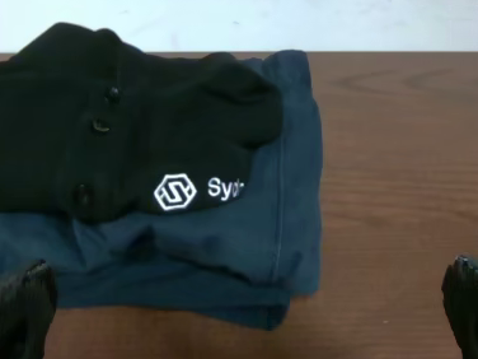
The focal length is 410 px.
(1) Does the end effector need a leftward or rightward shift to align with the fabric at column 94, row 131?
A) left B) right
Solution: A
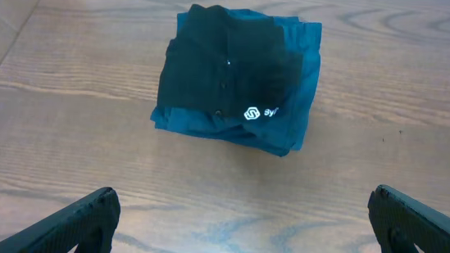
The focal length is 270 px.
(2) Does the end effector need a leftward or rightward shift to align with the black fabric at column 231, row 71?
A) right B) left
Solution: B
